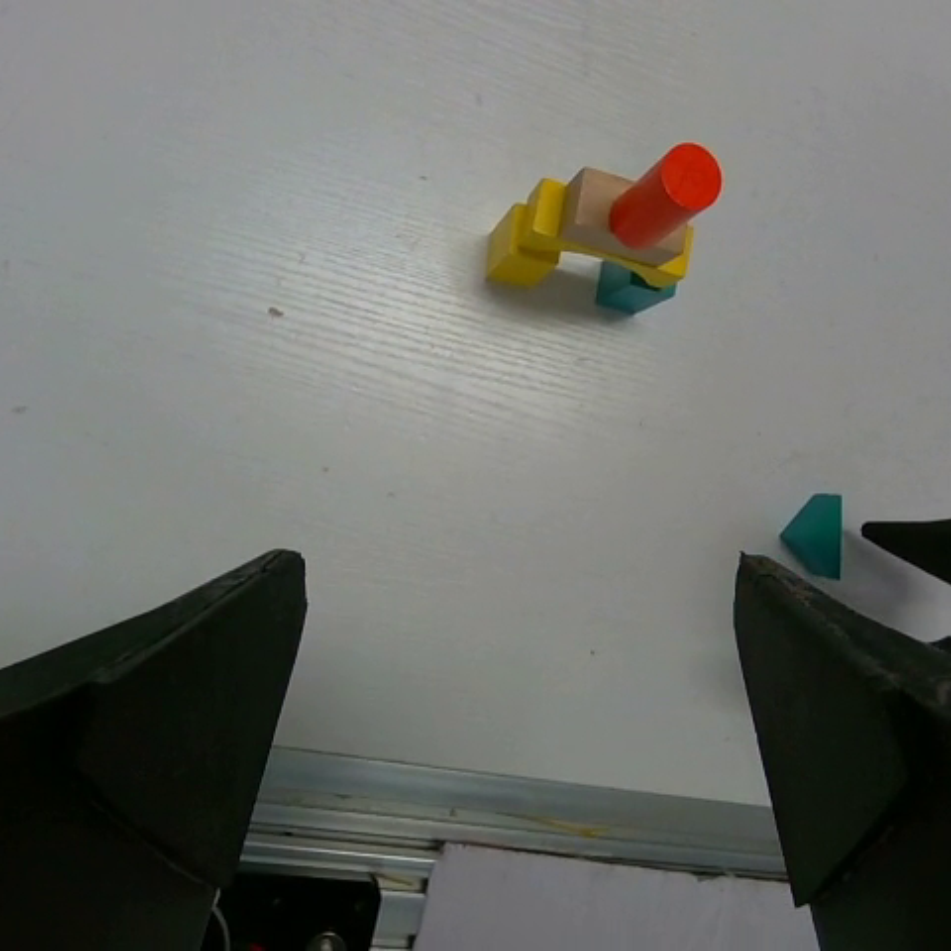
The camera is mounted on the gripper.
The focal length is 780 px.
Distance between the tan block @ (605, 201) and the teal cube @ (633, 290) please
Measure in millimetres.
about 72mm
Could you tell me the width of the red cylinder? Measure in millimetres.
about 21mm
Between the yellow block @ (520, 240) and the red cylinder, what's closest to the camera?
the red cylinder
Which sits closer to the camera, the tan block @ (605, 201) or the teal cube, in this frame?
the tan block
